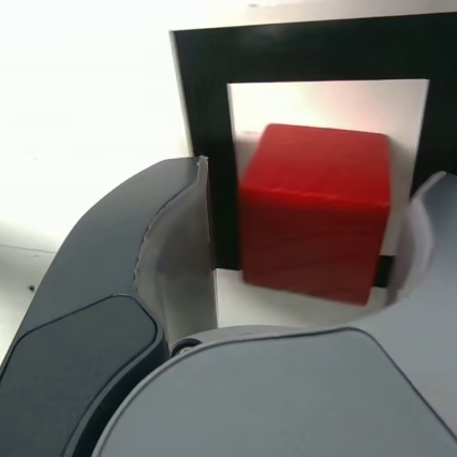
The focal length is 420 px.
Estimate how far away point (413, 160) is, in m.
0.14
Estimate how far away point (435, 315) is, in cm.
6.2
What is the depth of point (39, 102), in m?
0.17
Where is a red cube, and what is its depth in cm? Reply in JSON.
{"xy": [314, 188], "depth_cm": 11.2}
